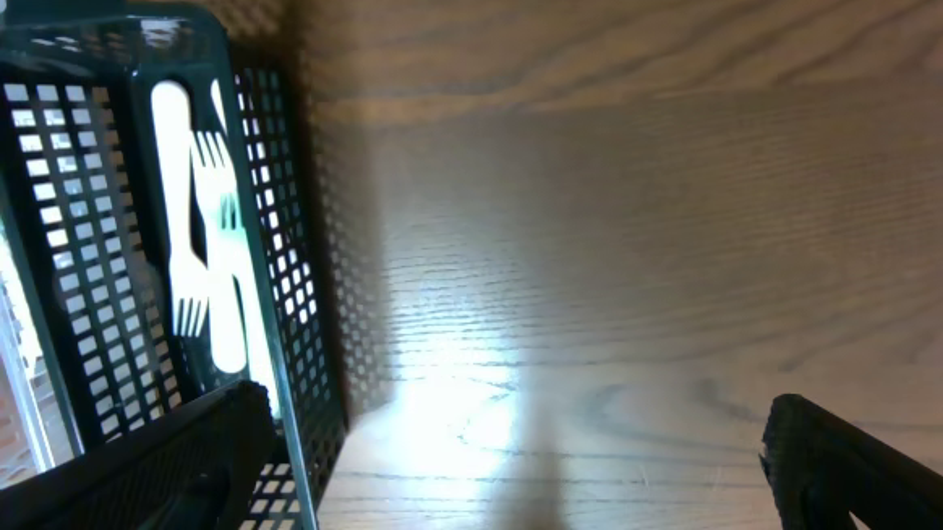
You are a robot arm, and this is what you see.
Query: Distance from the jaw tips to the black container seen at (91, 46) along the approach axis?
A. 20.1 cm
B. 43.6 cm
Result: A. 20.1 cm
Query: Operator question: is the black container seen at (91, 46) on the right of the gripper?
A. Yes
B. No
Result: B. No
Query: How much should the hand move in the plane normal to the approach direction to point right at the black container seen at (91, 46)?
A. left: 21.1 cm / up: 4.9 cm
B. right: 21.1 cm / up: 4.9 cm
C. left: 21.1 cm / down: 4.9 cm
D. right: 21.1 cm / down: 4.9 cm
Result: A. left: 21.1 cm / up: 4.9 cm
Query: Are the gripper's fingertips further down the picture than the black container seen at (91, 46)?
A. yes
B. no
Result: A. yes
